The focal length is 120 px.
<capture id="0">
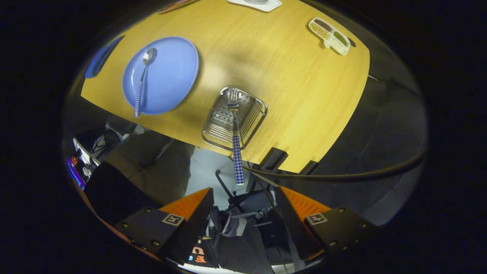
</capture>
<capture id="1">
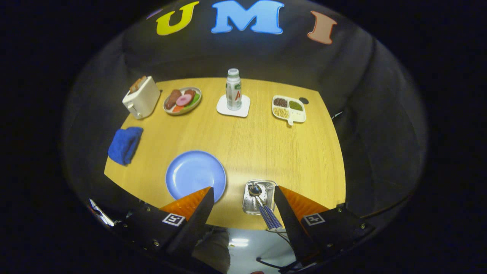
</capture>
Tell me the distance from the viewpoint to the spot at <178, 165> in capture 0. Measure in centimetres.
48.5 cm

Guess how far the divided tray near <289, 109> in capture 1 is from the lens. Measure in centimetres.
53.1 cm

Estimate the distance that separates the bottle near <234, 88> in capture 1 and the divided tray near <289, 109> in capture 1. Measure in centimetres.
27.6 cm

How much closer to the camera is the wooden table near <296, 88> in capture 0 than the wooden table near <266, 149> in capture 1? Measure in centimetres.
17.7 cm

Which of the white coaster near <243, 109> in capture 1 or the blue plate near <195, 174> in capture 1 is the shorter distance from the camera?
The blue plate

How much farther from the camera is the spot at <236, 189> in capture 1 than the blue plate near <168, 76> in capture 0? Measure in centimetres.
15.8 cm

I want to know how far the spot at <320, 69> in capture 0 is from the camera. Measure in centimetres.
23.1 cm

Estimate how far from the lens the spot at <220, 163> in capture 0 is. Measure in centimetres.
108.2 cm

